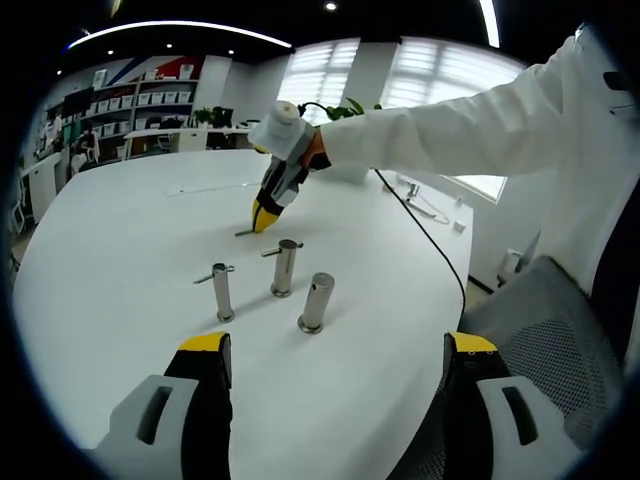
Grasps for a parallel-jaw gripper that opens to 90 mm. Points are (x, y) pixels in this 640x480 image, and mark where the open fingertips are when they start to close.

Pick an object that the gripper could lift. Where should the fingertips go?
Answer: [[272, 258], [301, 273]]

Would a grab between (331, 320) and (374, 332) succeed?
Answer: No

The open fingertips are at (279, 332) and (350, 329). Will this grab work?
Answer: No

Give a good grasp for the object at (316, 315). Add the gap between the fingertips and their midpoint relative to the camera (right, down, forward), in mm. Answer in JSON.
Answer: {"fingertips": [[301, 297], [332, 308]], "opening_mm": 32, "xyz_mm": [-16, 56, 193]}

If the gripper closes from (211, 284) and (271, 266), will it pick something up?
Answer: No

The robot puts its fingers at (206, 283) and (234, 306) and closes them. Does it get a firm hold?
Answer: Yes

